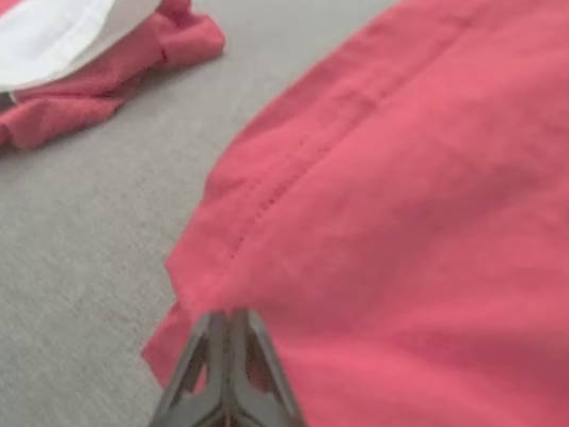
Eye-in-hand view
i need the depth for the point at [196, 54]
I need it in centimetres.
30.3 centimetres
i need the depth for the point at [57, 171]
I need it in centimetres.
24.6 centimetres
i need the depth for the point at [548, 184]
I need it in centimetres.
10.8 centimetres
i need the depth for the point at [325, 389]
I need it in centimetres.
9.2 centimetres
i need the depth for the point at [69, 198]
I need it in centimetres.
22.5 centimetres
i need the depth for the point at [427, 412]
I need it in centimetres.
8.6 centimetres
